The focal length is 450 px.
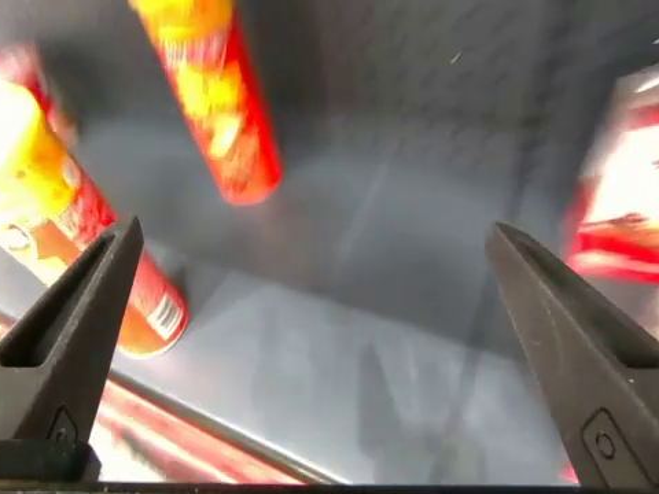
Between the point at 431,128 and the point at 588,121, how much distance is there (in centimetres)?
12.4

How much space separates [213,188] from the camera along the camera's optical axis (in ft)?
1.613

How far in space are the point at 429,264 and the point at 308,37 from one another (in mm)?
230

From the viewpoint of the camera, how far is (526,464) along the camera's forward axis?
0.288m

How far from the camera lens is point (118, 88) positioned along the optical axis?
53.5 centimetres

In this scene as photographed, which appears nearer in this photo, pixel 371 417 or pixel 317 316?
pixel 371 417

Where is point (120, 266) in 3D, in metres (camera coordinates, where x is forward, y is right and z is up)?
(0.102, -0.050, -0.005)

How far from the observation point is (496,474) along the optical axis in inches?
11.26

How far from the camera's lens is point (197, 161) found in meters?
0.525

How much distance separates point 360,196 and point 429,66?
0.133 m

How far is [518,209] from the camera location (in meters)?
0.417

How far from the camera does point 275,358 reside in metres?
0.353

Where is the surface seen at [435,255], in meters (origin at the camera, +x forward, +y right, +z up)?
(0.396, 0.090, -0.008)

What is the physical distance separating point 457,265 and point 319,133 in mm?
209

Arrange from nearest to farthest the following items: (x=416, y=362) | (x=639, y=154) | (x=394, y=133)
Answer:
(x=639, y=154)
(x=416, y=362)
(x=394, y=133)

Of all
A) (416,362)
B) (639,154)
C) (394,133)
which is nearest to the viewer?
(639,154)

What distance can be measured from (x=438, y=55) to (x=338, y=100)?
0.356 ft

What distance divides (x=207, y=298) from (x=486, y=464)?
25.1 cm

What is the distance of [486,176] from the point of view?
0.437 m

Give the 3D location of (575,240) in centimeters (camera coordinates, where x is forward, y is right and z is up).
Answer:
(33.6, 17.4, 0.4)

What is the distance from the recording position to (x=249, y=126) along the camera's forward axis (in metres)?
0.417

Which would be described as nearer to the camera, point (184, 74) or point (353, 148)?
point (184, 74)
